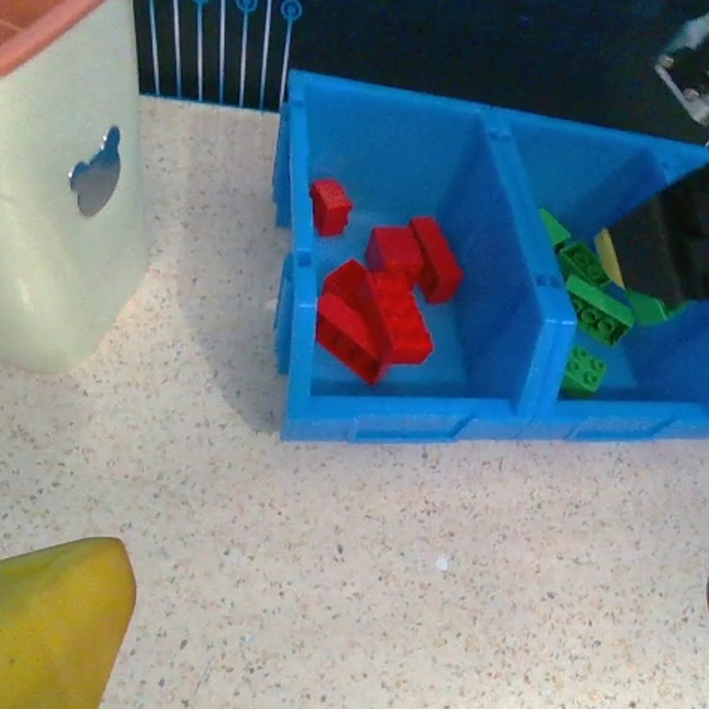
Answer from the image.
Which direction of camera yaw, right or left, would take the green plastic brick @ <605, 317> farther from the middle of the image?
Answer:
Left.
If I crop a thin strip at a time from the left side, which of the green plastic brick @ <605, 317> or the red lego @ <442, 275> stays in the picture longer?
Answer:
The green plastic brick.
